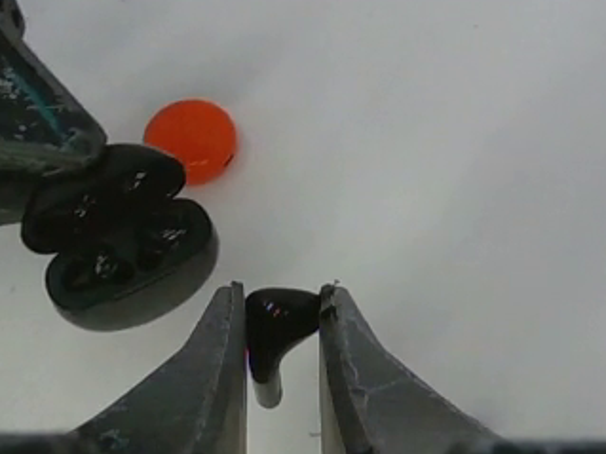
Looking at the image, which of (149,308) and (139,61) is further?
(139,61)

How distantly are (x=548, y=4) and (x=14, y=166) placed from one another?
1.089 feet

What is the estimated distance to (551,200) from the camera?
1.181 ft

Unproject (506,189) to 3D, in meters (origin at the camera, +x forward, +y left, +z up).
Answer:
(0.365, -0.100, 0.019)

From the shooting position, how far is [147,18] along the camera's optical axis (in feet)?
1.463

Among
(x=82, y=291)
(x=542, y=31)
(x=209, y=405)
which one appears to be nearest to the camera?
(x=209, y=405)

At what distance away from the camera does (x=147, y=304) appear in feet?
0.658

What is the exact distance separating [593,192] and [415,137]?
0.301ft

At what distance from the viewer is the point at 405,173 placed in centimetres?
37.4

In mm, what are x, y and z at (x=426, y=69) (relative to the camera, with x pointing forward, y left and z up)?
(408, -68, 87)

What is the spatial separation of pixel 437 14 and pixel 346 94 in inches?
3.08

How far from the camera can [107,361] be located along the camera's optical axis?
1.103 feet

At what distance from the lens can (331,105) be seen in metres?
0.400

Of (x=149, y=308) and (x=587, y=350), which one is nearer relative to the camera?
(x=149, y=308)

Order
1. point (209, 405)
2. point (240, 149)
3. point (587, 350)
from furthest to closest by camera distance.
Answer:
point (240, 149) → point (587, 350) → point (209, 405)

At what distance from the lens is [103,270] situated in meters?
0.198

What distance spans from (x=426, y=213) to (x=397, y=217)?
1.4 centimetres

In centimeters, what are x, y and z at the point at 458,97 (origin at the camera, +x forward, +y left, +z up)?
(39.6, -8.3, 6.9)

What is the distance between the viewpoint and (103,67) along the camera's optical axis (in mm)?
429

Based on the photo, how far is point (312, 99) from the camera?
15.89 inches

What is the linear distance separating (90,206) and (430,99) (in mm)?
242

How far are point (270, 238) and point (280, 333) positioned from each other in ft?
0.724

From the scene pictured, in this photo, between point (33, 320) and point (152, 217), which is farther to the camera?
point (33, 320)
